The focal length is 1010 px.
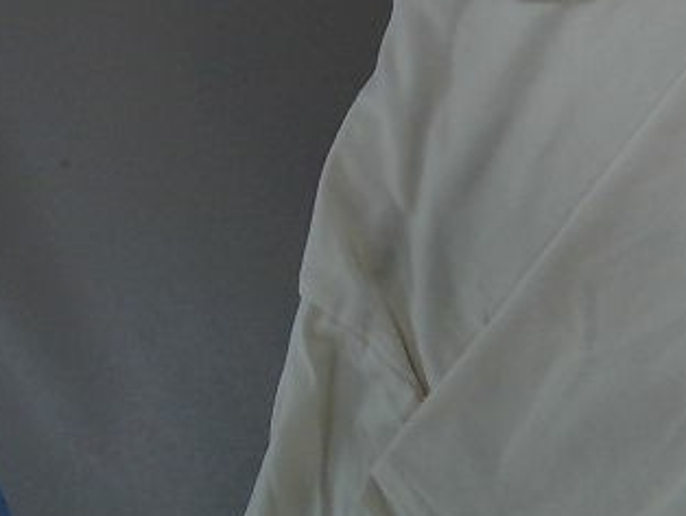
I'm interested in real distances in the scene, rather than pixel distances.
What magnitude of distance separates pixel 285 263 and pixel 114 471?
117 mm

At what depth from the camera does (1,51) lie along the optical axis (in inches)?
18.76

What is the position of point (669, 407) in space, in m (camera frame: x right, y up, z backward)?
(0.083, -0.038, -0.255)

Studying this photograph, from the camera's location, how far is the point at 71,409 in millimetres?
424

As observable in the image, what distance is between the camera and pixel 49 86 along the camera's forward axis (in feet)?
1.48

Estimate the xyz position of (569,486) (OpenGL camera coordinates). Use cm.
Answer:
(6.1, -6.1, -27.3)

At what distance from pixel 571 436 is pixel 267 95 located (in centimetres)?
16.5

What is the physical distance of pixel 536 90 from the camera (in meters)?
0.29

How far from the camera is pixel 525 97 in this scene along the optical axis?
0.952 feet

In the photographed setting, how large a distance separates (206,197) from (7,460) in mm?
160

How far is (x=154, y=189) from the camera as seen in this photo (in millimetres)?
400

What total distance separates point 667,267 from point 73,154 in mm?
270

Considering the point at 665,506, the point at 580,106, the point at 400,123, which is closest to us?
the point at 665,506

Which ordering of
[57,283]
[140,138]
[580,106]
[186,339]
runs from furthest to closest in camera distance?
[57,283]
[140,138]
[186,339]
[580,106]

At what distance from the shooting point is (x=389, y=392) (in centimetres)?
31.4

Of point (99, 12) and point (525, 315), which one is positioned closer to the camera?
point (525, 315)

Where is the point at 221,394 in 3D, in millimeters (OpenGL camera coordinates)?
(-43, -48, -368)

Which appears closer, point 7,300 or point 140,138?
point 140,138

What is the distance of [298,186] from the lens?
350 millimetres

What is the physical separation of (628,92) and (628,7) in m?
0.02

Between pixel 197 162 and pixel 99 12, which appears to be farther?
pixel 99 12

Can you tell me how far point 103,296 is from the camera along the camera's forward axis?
0.42 m

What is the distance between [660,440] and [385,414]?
0.296 ft
